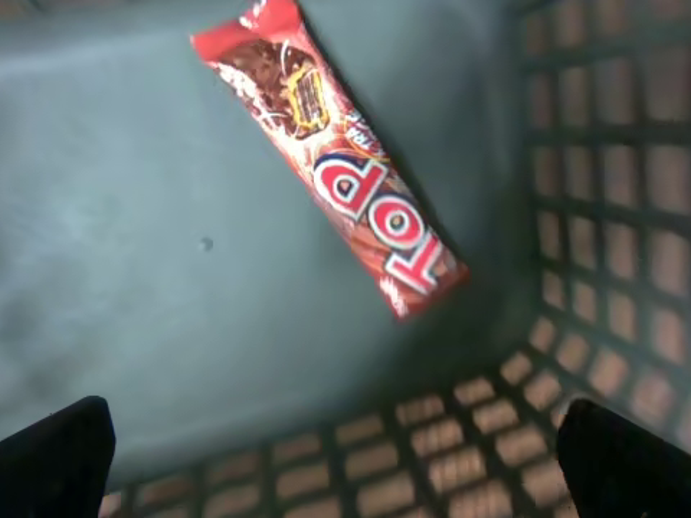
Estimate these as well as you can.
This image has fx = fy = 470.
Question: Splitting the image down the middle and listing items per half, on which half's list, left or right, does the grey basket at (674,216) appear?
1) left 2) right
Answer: 2

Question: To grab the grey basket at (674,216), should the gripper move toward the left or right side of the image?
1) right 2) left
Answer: 1

